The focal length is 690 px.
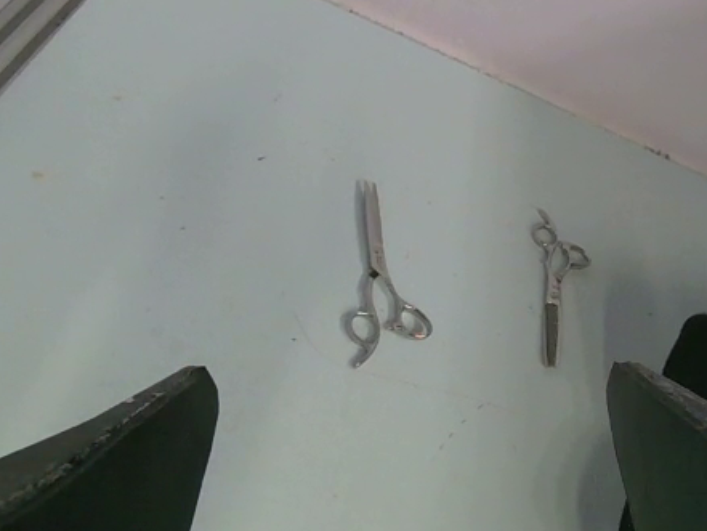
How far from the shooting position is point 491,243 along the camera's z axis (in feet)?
1.836

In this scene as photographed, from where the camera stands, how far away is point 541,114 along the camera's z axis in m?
0.707

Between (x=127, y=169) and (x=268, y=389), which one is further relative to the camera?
(x=127, y=169)

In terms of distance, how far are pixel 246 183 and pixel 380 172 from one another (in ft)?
0.382

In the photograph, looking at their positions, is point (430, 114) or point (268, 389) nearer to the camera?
point (268, 389)

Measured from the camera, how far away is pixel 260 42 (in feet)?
2.027

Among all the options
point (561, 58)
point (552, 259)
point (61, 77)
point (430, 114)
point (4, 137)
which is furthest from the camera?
point (561, 58)

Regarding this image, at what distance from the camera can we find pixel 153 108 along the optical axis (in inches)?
20.65

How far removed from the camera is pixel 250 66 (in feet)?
1.944

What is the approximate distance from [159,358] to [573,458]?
0.906 ft

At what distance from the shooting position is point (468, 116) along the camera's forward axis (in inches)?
25.96

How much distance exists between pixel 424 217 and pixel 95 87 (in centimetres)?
25.9

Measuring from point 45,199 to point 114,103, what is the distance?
0.340 feet

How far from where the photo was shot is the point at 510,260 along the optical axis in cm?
55.4

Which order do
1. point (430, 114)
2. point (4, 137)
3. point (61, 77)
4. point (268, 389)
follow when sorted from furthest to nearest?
point (430, 114) > point (61, 77) > point (4, 137) > point (268, 389)

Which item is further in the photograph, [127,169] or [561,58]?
[561,58]

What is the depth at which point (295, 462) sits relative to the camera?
15.39 inches

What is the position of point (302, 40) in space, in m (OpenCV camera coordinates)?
(-0.045, -0.203, 0.642)

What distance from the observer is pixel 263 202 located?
1.654 feet

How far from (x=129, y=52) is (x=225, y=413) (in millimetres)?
309

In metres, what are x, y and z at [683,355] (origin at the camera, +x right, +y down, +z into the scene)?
(0.226, 0.061, 0.450)

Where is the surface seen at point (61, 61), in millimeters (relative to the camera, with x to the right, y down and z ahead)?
(-209, -146, 523)

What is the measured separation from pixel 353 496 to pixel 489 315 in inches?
7.25
